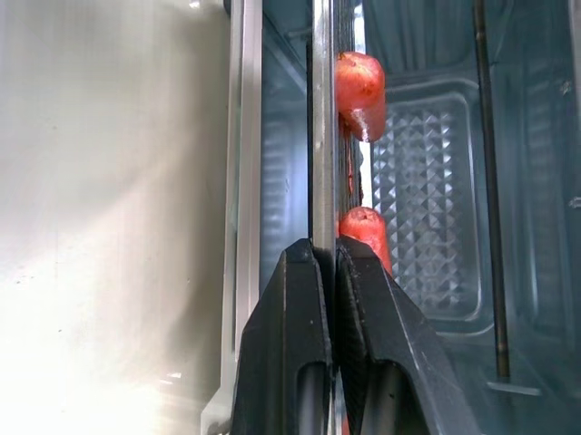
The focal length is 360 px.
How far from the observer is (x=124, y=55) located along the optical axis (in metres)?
0.21

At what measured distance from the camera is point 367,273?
72mm

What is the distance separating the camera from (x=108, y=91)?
19.7 cm

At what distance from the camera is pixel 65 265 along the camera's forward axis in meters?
0.16

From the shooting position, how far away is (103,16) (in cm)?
19.7

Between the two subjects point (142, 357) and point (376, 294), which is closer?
point (376, 294)

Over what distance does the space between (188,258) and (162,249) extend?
23 millimetres

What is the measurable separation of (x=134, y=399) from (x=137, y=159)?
135mm

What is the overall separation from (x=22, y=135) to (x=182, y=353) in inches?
5.99

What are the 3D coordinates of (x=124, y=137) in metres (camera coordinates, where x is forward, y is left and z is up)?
(0.205, 0.093, 0.046)

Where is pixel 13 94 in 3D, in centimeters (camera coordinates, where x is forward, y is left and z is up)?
(14.9, 11.5, 5.2)

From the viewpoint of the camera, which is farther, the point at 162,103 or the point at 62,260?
the point at 162,103

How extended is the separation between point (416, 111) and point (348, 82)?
24.1 centimetres

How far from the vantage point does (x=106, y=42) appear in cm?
19.9

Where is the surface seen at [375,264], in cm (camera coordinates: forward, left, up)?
(7.4, -1.9, -1.0)

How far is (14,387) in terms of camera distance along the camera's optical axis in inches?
5.49

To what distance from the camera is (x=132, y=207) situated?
0.20 meters

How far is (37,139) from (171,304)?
0.389 feet

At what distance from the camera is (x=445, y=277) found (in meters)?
0.30

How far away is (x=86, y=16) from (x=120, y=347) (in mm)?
176

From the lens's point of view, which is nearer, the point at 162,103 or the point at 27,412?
the point at 27,412

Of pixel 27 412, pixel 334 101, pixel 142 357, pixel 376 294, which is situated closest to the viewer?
pixel 376 294

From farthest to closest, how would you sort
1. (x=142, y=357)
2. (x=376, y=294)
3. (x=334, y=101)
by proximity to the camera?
(x=142, y=357) → (x=334, y=101) → (x=376, y=294)
